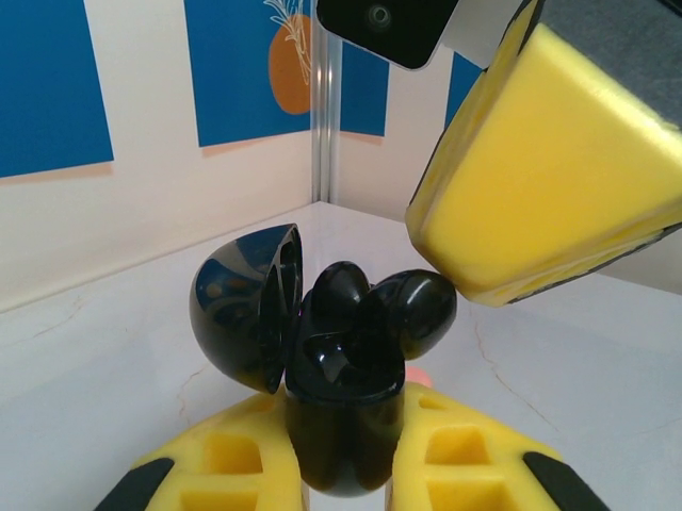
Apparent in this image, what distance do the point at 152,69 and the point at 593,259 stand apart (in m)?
0.580

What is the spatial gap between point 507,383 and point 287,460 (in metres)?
0.337

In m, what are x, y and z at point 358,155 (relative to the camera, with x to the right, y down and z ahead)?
(0.031, -0.183, 0.790)

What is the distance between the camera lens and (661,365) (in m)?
0.380

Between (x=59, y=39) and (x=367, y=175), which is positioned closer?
(x=59, y=39)

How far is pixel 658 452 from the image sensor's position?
0.292 metres

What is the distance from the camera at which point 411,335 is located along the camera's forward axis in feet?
0.237

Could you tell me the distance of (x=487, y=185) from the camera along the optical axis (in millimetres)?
66

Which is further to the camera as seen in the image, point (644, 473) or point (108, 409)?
point (108, 409)

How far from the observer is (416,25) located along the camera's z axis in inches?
5.09

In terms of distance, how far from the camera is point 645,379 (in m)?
0.362

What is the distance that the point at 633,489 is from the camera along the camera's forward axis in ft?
0.873

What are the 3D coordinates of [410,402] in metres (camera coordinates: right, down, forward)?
(0.013, 0.028, 0.077)

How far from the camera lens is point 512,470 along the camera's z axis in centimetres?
5.9

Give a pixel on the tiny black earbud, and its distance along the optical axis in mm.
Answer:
[418,309], 73 mm

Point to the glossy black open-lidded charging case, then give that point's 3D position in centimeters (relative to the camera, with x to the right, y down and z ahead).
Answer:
[341, 395], at (0.0, 2.2, 6.3)

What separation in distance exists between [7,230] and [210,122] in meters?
0.286

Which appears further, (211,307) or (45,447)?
(45,447)
